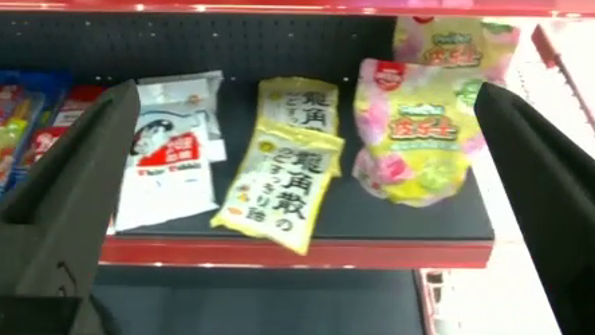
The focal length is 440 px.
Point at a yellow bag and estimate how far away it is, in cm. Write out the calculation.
Pixel: (287, 172)
Opposite edges: (239, 168), (321, 197)
Span in pixels = sqrt((321 - 239)^2 + (197 - 168)^2) = 87 px
Physical span: about 12.3 cm
Depth = focal length * physical span / span in pixels = 440 * 12.3 / 87 = 62.2 cm
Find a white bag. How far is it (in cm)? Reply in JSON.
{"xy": [170, 150], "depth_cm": 63.3}
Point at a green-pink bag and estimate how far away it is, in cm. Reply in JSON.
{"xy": [426, 131], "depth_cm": 54.7}
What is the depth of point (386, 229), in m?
0.601
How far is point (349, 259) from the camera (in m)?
0.599
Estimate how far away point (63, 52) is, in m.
0.739
